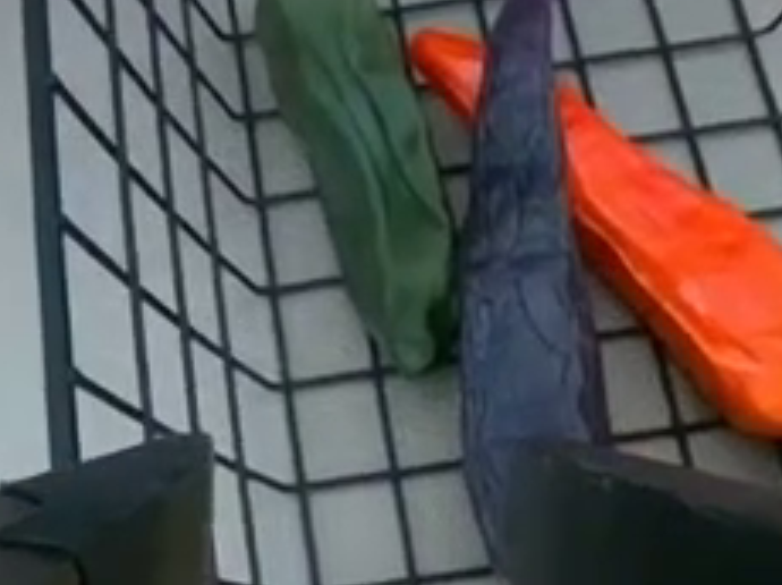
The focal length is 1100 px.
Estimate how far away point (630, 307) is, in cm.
31.0
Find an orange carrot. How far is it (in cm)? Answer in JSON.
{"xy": [702, 263], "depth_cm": 27.8}
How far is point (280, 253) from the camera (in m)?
0.34
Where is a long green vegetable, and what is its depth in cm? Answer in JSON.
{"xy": [355, 141], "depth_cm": 31.0}
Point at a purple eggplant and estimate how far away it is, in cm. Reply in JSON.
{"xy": [521, 263], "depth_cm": 27.5}
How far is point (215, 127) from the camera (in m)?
0.36
